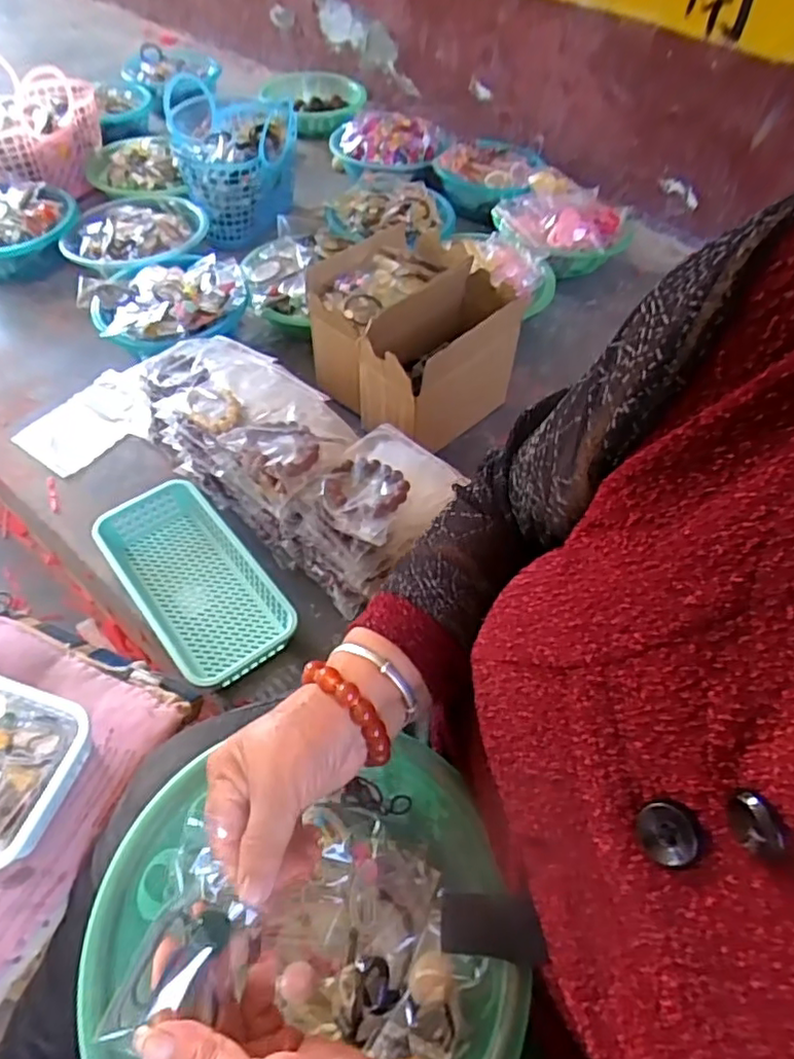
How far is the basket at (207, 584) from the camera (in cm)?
72.8
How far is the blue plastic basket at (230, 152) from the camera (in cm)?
118.0
